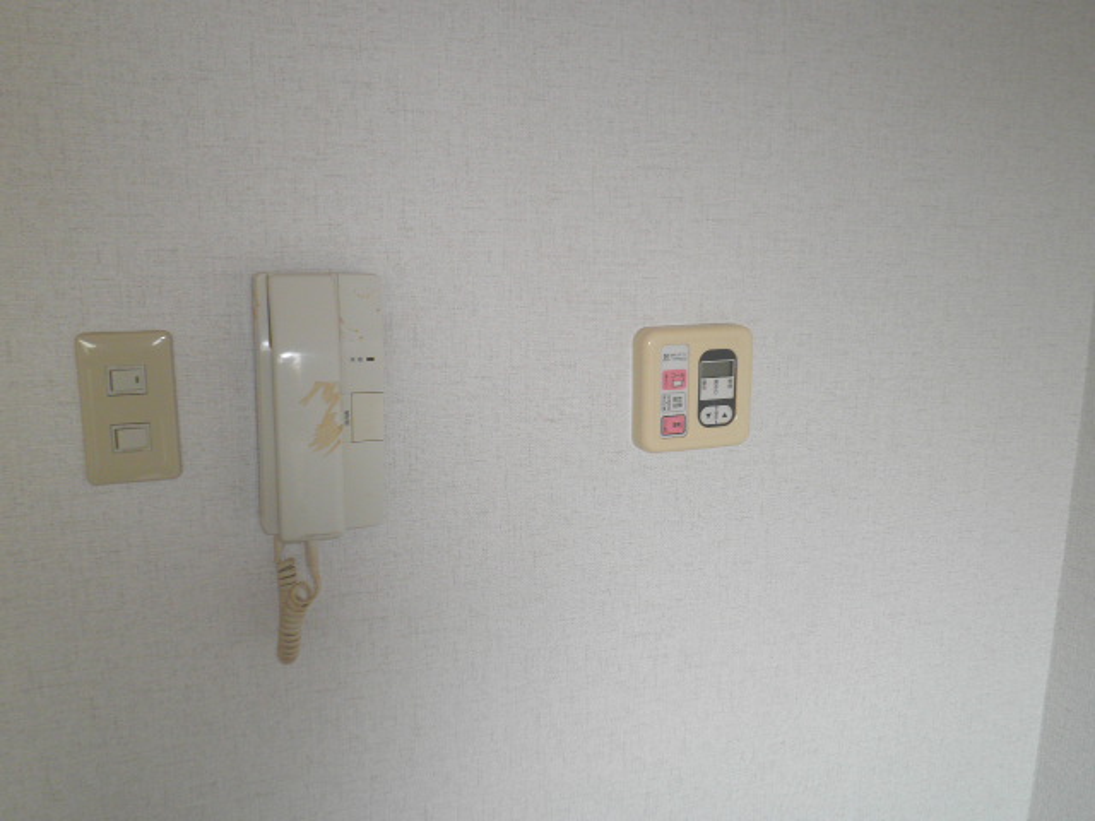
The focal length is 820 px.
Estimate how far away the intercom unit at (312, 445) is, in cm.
68.4
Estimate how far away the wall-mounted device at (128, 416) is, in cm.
64.9
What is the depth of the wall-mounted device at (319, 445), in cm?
68.4
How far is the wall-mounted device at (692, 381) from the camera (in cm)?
80.2
